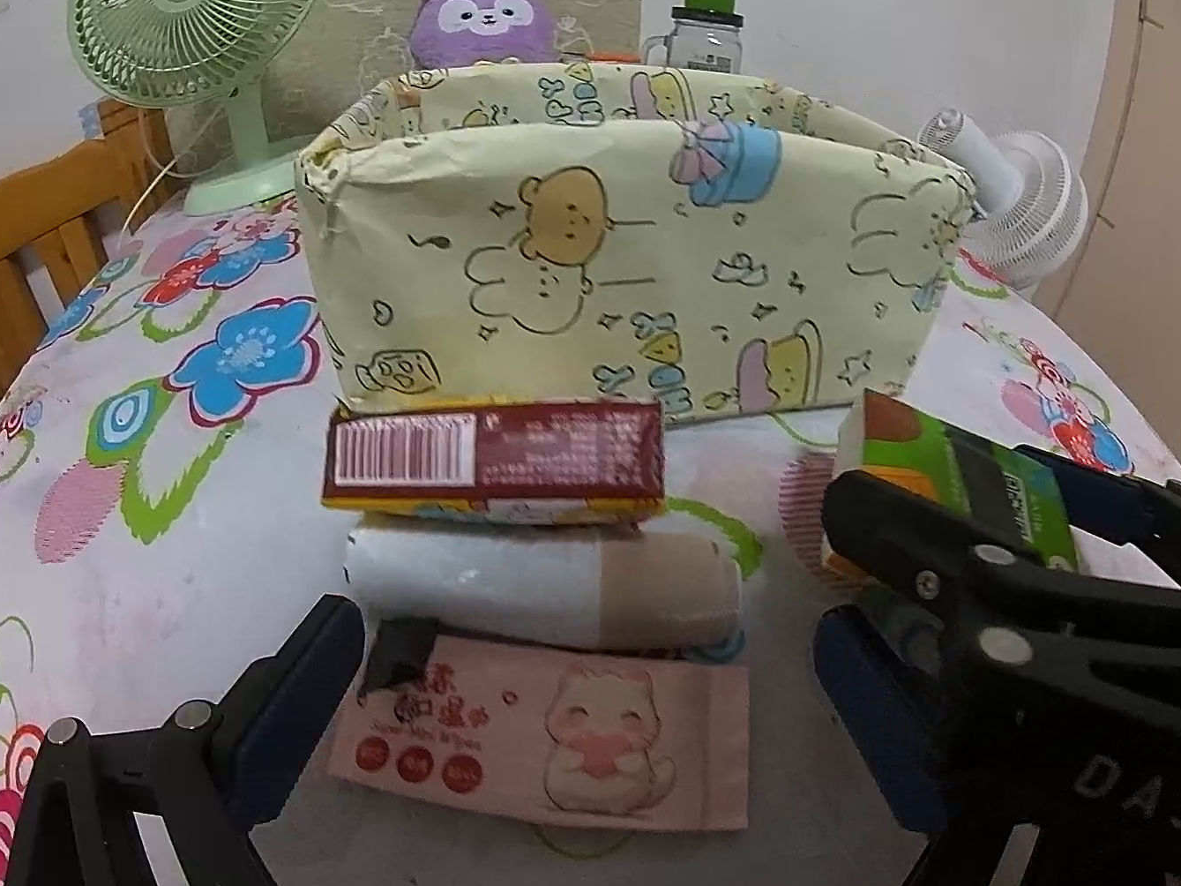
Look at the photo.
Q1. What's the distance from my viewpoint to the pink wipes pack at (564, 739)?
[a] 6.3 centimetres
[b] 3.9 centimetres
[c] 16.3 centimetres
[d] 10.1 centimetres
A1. [d]

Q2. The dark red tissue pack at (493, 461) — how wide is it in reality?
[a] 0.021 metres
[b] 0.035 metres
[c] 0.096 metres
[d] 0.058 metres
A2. [a]

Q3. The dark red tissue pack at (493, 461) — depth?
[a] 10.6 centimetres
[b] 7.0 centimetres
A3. [a]

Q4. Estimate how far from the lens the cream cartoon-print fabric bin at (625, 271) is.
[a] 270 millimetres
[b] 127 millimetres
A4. [b]

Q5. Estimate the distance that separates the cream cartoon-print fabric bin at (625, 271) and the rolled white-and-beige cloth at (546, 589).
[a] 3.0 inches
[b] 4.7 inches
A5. [a]

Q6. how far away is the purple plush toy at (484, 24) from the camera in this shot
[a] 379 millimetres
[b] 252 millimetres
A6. [a]

